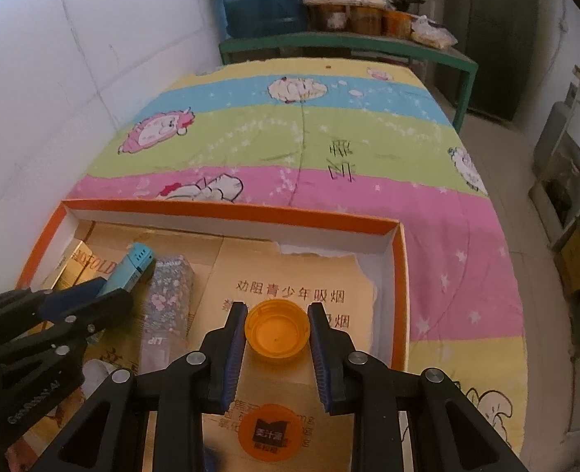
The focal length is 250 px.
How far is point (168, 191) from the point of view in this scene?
0.209 meters

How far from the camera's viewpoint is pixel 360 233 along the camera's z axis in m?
0.143

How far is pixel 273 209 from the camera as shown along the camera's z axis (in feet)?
0.478

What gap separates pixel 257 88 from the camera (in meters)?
0.335

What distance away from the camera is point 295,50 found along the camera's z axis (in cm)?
78.9

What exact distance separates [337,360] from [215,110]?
32.7 centimetres

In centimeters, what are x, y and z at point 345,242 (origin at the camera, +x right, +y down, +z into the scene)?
(3.3, 0.4, 15.0)

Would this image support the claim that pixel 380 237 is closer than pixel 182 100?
Yes

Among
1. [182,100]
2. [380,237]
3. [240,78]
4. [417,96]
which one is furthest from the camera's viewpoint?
[240,78]

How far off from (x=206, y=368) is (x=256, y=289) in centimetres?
7.6

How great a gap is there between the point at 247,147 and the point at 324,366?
0.216 m

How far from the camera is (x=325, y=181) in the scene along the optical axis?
0.663 feet

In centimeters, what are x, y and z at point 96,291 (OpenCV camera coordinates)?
(-12.9, 3.6, 13.1)

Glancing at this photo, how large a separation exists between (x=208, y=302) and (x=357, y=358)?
98mm

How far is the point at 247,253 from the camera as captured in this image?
6.41 inches

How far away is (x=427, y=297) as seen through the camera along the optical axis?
140 millimetres

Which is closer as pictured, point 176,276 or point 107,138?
point 176,276
